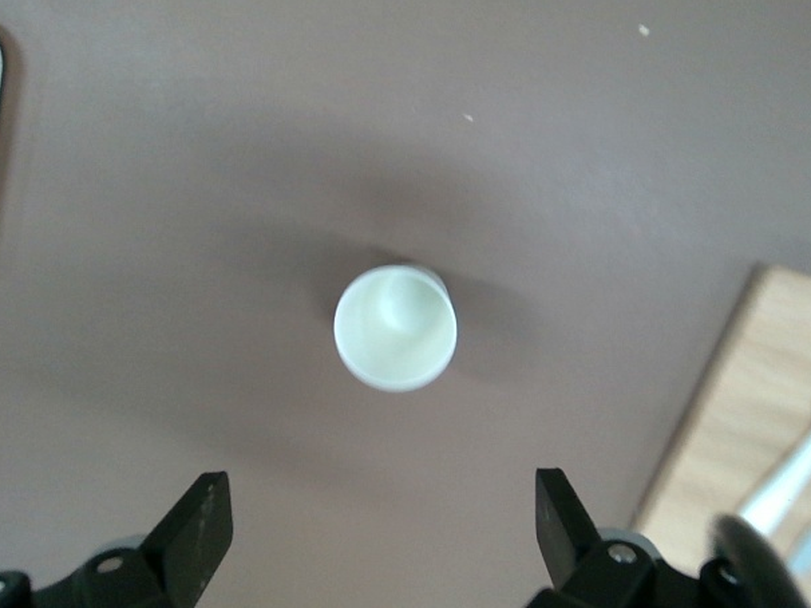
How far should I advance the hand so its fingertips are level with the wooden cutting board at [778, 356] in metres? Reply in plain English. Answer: The axial distance from the jaws to the wooden cutting board is 0.189 m.
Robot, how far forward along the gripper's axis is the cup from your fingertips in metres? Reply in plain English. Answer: The forward offset of the cup from the gripper's fingertips along the tool axis is 0.226 m.
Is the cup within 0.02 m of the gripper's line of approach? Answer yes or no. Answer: yes
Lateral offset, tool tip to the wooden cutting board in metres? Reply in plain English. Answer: To be in line with the wooden cutting board, the fingertips should slide 0.262 m right.
